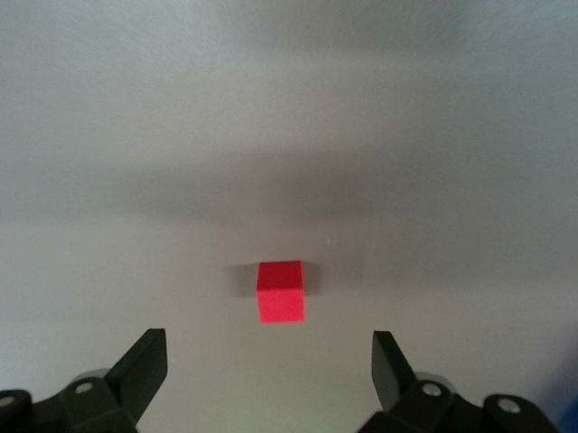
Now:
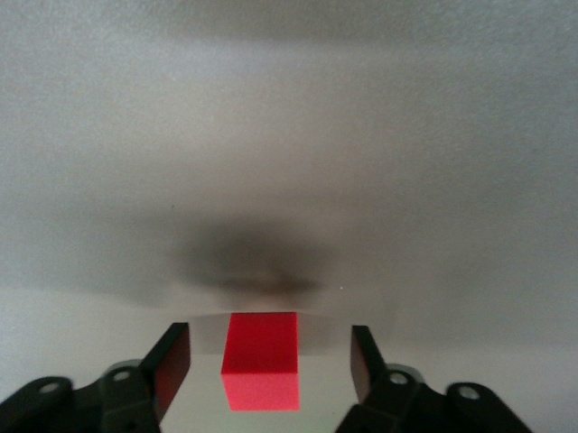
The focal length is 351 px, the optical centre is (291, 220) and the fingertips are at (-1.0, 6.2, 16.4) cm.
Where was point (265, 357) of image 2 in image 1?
[283, 281]
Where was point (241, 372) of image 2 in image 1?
[269, 288]
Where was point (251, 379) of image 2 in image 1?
[275, 294]
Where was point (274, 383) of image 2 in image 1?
[289, 298]
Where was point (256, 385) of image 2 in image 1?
[277, 298]
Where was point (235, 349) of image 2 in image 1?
[264, 277]
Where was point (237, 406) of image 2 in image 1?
[265, 316]
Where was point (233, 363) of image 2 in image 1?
[263, 283]
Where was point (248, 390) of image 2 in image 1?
[273, 302]
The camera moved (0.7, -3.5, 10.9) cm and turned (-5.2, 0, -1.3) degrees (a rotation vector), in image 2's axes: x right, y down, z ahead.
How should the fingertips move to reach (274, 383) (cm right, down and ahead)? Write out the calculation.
Same point in image 1: (289, 298)
Lens distortion: small
With the camera's turn undone = (289, 298) rotated by (5.2, 0, 1.3) degrees = (288, 265)
Parallax in y = 265 − 383 = -118 px
Pixels from centre = 265 − 220 = 45 px
Depth = (focal length × move down − pixels from centre × move ahead) ÷ parallax = (351 × (-3.5) − 45 × 10.9) ÷ (-118) = (-1228.5 − 490.5) ÷ (-118) = -1719 ÷ (-118) = 14.6 cm
Right of the camera = (x − centre x) × depth ÷ focal length = (274 − 291) × 14.6 ÷ 351 = -0.7 cm
Down from the camera = (y − centre y) × depth ÷ focal length = (383 − 220) × 14.6 ÷ 351 = 6.8 cm
From the fingertips = (right, down, depth) − fingertips = (-0.7, 6.8, 14.6) − (-1.0, 6.2, 16.4) = (0.3, 0.6, -1.8) cm
Is that point where the fingertips would close? yes
